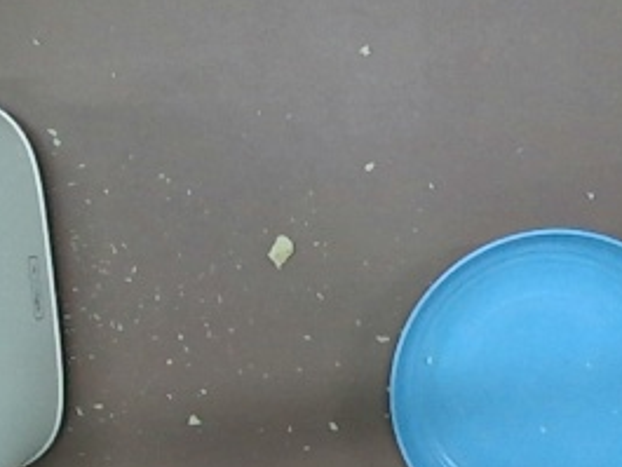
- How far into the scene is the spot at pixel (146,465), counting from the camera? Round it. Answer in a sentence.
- From the lens, the spot at pixel (146,465) is about 59 cm away.
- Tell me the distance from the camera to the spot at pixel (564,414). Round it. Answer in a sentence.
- The range from the camera to the spot at pixel (564,414) is 56 cm.
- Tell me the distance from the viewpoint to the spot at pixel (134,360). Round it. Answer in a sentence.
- From the viewpoint of this photo, the spot at pixel (134,360) is 58 cm away.
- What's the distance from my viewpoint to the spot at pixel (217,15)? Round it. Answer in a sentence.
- The camera is separated from the spot at pixel (217,15) by 57 cm.
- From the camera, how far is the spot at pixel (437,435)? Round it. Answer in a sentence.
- The range from the camera to the spot at pixel (437,435) is 57 cm.
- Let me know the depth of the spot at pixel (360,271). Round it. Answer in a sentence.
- Measured from the camera, the spot at pixel (360,271) is 57 cm away.
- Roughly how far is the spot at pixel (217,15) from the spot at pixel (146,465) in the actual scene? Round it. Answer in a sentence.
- The real-world distance between the spot at pixel (217,15) and the spot at pixel (146,465) is approximately 29 cm.
